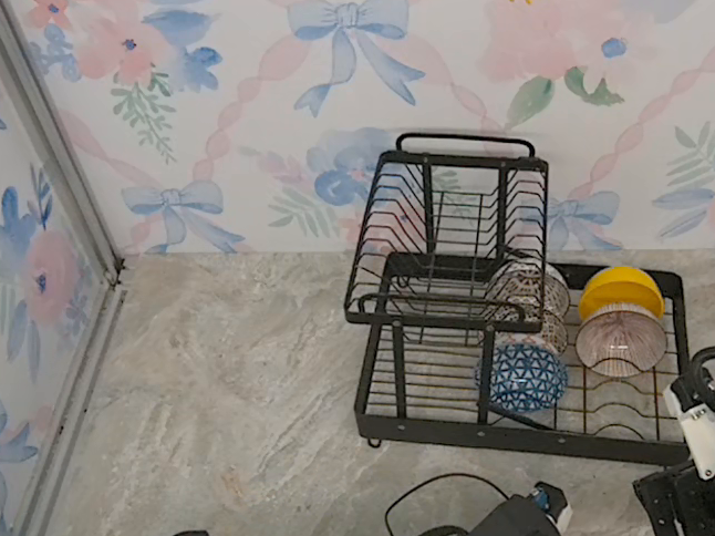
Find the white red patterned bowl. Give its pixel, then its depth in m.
(538, 299), 0.846 m
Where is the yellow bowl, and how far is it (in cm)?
(615, 285), 107.3 cm
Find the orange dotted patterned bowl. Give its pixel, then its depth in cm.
(541, 322), 84.3 cm
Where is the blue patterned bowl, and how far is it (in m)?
(528, 379), 1.057 m
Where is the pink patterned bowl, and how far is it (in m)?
(621, 340), 1.098 m
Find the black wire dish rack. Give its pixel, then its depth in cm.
(473, 338), 88.8 cm
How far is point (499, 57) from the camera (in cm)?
101.2
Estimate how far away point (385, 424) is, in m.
0.990
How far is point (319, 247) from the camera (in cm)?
123.8
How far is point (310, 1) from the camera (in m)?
0.963
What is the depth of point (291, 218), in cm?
121.0
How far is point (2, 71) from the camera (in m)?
0.977
